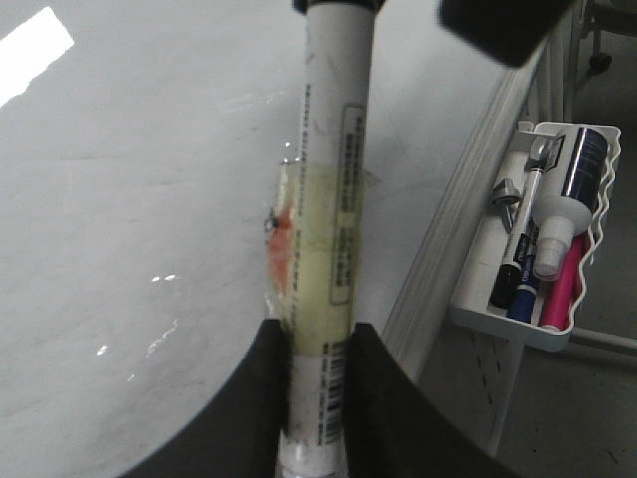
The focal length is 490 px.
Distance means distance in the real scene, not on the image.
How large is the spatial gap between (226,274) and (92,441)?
6.4 centimetres

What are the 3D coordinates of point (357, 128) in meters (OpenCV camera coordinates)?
(0.008, -0.019, 0.101)

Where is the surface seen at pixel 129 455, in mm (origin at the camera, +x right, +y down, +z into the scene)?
(-55, 69, 145)

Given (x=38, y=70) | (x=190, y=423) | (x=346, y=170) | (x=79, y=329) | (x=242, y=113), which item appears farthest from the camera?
(x=242, y=113)

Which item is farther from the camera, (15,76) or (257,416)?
(15,76)

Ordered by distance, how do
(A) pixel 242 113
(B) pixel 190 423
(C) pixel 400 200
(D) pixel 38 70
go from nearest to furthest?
(B) pixel 190 423 → (D) pixel 38 70 → (A) pixel 242 113 → (C) pixel 400 200

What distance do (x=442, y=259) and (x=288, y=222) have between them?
0.425 ft

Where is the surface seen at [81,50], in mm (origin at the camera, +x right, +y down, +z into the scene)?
(-88, -62, 183)

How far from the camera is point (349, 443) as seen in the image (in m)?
0.100

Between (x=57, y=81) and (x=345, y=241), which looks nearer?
(x=345, y=241)

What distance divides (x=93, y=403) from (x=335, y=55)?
0.397 feet

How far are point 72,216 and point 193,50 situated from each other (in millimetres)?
87

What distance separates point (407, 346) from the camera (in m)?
0.194

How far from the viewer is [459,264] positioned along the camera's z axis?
220 mm

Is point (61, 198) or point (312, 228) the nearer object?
point (312, 228)

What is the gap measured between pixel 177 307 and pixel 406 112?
0.489 ft

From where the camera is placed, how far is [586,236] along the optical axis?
383 mm

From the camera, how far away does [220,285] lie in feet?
0.571

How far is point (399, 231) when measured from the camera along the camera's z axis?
21.9 cm

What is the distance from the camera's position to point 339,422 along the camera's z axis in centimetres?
10.9

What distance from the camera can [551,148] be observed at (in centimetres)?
44.0

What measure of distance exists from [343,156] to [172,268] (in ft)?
0.304

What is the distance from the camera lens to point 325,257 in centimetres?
10.3
